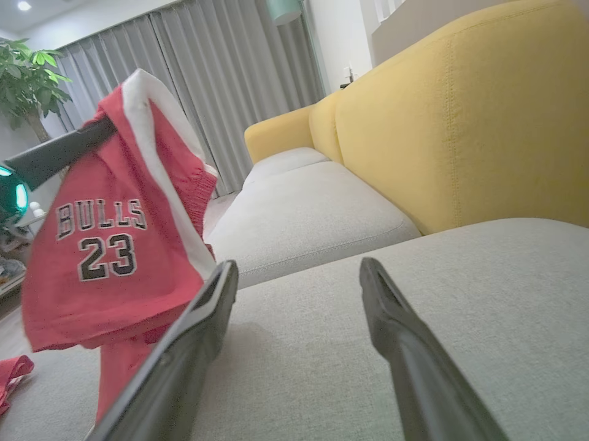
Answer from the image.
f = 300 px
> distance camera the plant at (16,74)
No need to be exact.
Around 247cm.
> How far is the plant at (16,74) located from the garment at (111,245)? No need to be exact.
Around 334cm.
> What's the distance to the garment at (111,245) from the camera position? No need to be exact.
Around 22cm.
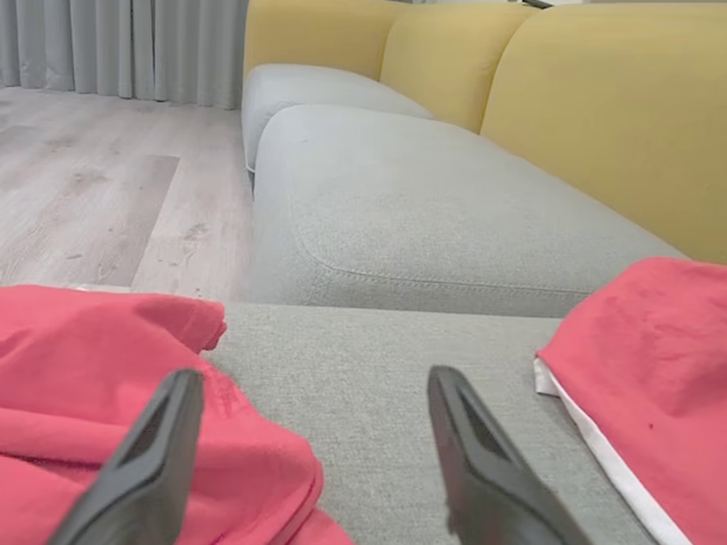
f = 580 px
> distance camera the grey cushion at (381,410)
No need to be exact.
Around 29cm.
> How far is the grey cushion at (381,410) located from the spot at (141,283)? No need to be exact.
Around 103cm.
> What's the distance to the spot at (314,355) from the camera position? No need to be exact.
Around 33cm.
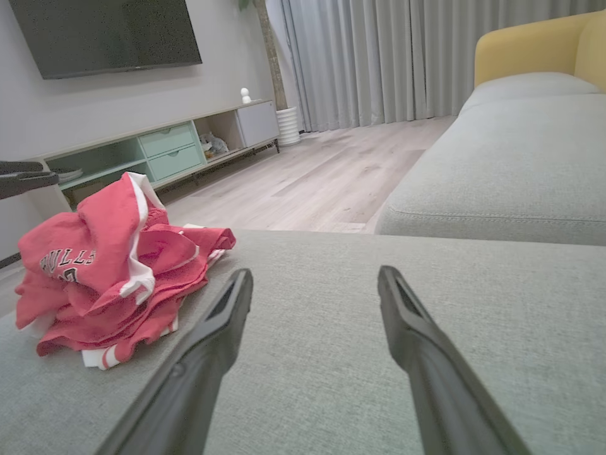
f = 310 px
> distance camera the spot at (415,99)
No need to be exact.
Around 328cm.
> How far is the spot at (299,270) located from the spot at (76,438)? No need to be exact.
Around 22cm.
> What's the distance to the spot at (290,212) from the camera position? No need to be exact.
Around 158cm.
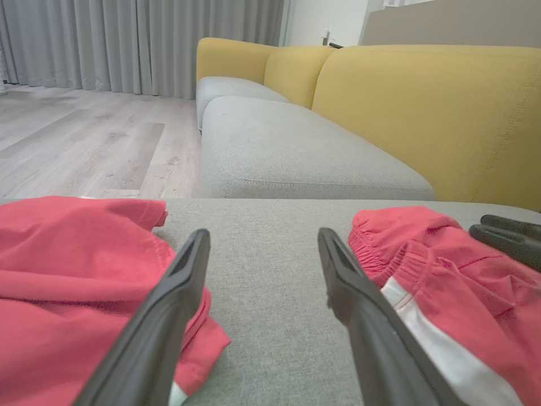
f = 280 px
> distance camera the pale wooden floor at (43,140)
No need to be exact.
Around 147cm.
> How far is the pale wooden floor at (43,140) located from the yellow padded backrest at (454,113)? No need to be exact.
Around 189cm.
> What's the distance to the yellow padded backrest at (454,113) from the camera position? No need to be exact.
Around 73cm.
